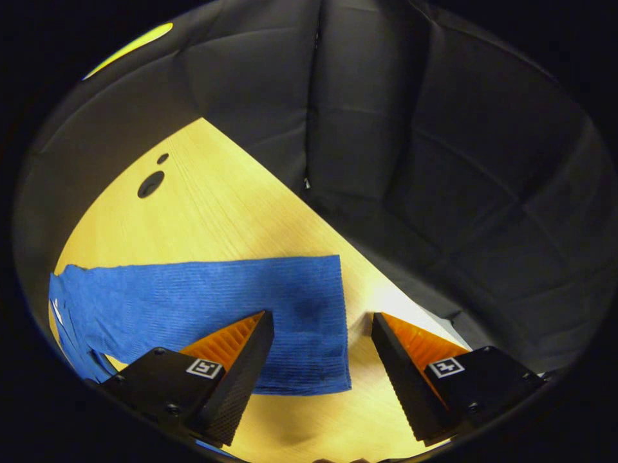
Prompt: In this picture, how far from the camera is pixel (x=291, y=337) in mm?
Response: 125 mm.

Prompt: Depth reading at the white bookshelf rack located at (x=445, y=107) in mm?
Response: I can't find the white bookshelf rack in this picture.

